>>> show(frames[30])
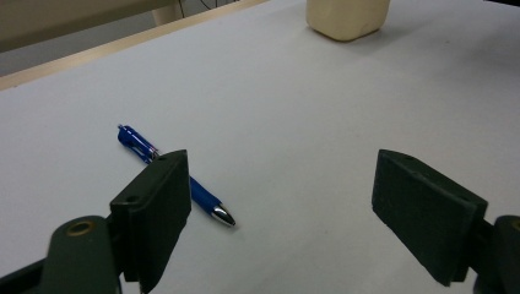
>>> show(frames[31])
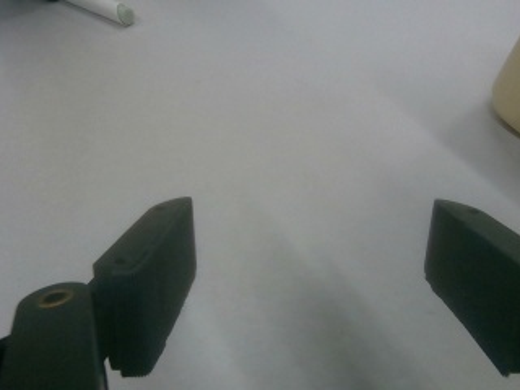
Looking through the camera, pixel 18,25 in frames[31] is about 250 millimeters away.
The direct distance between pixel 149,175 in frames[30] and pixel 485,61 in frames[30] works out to 366 millimeters.
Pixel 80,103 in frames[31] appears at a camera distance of 205 millimeters.
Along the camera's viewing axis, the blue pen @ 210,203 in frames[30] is 178 millimeters out.
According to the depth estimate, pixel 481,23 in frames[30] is 350 millimeters from the camera.
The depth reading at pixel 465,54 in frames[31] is 216 millimeters.
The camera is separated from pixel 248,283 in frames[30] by 150 millimeters.
